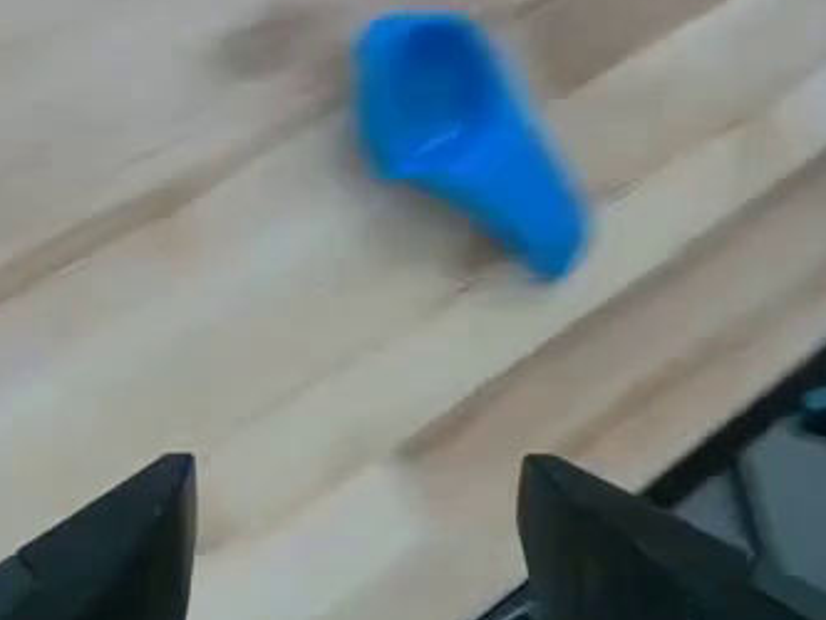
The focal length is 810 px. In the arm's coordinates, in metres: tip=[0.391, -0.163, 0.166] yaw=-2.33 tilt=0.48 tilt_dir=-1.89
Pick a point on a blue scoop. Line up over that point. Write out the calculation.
Blue scoop: at (447, 125)
Going straight down, the gripper lands at: (102, 339)
Gap right in the image ≈ 0.120 m
Gap up in the image ≈ 0.073 m
Image right, in the arm's axes = (cos(yaw), sin(yaw)) = (cos(-2.33), sin(-2.33)) = (-0.688, -0.725)
Image up, in the arm's axes = (-sin(yaw), cos(yaw)) = (0.725, -0.688)
Move = gap right × image right + gap up × image up = 0.120 × (-0.688, -0.725) + 0.073 × (0.725, -0.688) = (-0.030, -0.137) m
Target = tip + move = (0.391, -0.163) + (-0.030, -0.137) = (0.361, -0.300) m
Distance to move = √((-0.030)² + (-0.137)²) = 0.140 m
Lined up already (within 0.02 m)? 0.140 ≥ 0.02, so no
